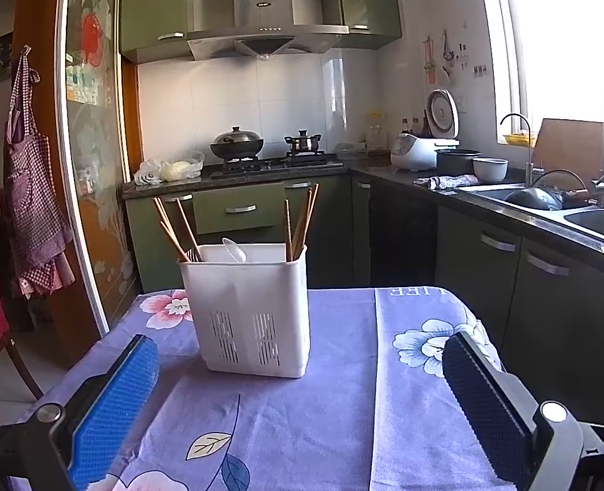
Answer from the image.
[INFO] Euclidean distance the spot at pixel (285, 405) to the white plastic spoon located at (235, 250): 0.19 metres
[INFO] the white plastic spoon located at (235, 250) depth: 0.42 metres
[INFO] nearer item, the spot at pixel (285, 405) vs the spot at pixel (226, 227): The spot at pixel (285, 405)
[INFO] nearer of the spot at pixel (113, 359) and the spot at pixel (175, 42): The spot at pixel (113, 359)
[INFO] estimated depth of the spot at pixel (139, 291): 1.90 metres
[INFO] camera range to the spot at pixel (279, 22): 1.81 metres
